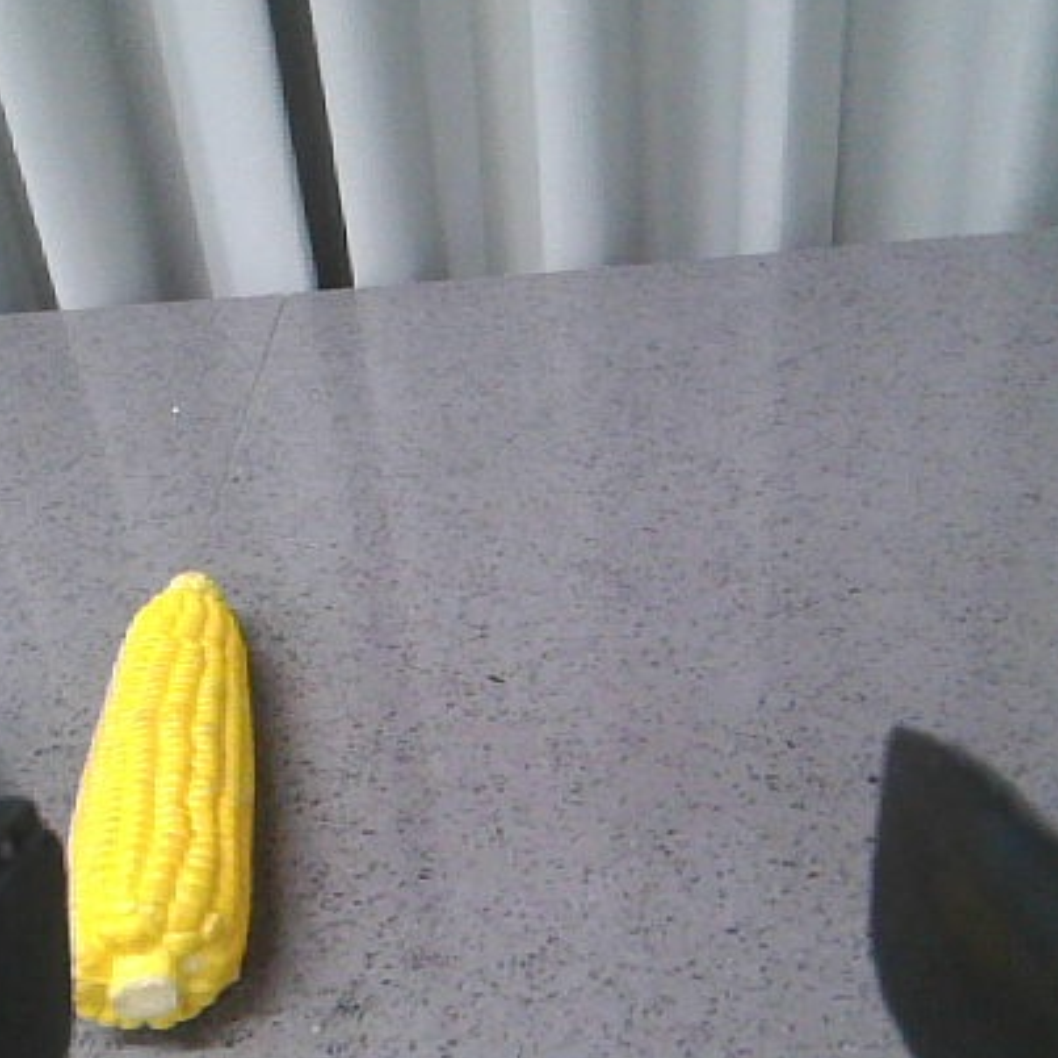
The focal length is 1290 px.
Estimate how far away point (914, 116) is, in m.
0.718
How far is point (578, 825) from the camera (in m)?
0.386
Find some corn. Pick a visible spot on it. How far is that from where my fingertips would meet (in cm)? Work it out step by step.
Where the fingertips would meet: pixel (486, 880), depth ≈ 11.7 cm
Corn: pixel (161, 825), depth ≈ 34.0 cm
Ahead = object depth - fingertip depth = 34.0 - 11.7 = 22.3 cm
Right of the fingertips ≈ -8.0 cm
Down from the fingertips ≈ 4.7 cm
Distance = √(ahead² + right² + down²) = √(22.3² + (-8.0)² + 4.7²) = 24.2 cm
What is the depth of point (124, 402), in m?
0.658
